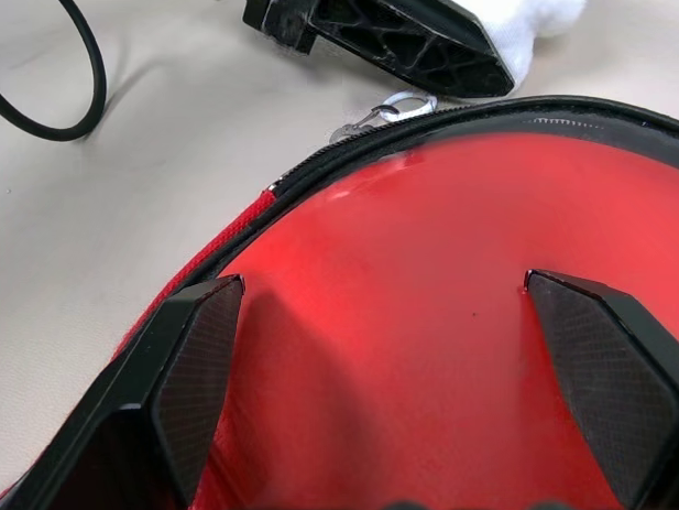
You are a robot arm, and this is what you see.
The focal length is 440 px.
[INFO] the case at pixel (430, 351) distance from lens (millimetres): 99
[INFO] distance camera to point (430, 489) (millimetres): 89
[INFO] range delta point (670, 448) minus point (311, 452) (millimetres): -33
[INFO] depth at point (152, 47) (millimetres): 185
